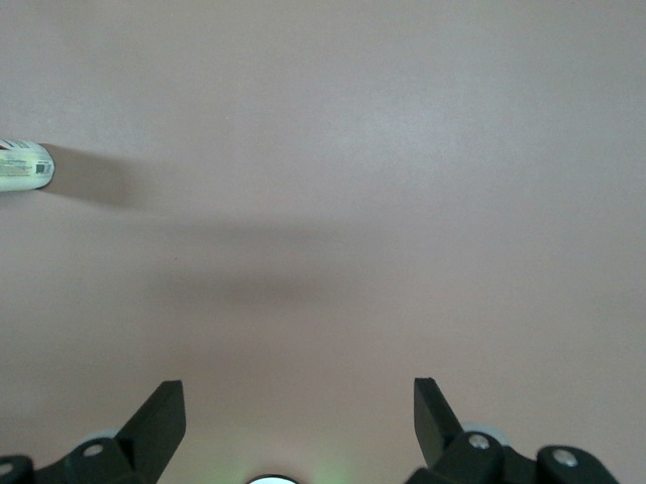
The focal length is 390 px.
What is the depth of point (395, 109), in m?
0.572
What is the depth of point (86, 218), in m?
0.619
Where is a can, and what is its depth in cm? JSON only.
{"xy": [23, 166], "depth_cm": 54.3}
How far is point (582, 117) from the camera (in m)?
0.565
